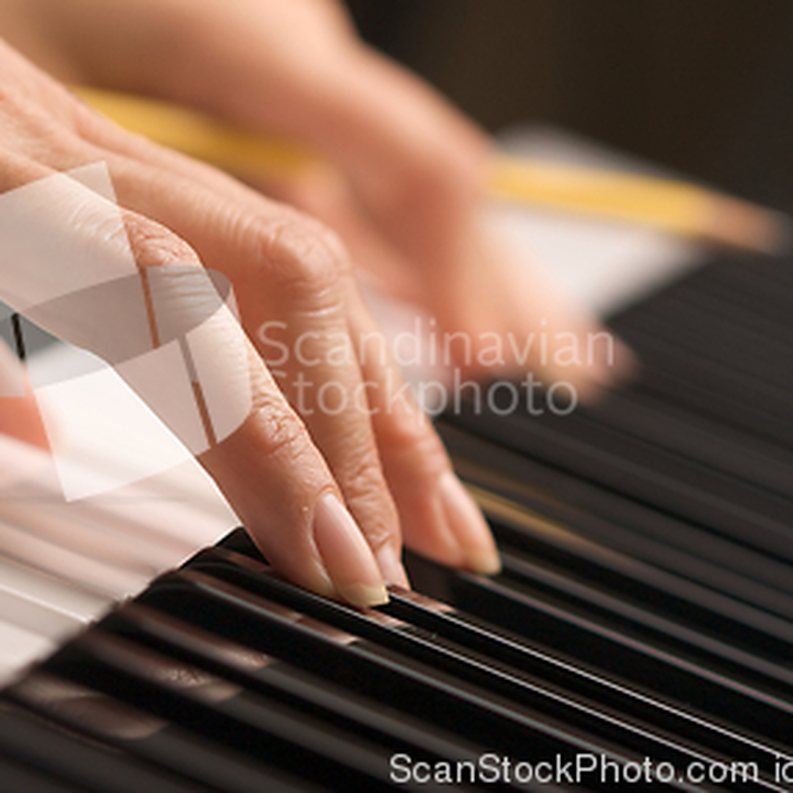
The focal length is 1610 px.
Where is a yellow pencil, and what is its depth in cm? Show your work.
Location: (497, 178)
Edge pixels: (76, 90), (791, 228)
Size in the image = √((791 − 76)² + (228 − 90)²) = 728 px
Real size ≈ 18.1 cm
Depth = focal length × real size / size in the image = 1610 × 18.1 / 728 = 40.0 cm
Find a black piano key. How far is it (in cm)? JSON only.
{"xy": [633, 625], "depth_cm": 21.6}
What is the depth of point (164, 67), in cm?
38.1
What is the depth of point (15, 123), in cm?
23.2
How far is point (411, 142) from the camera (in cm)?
37.4
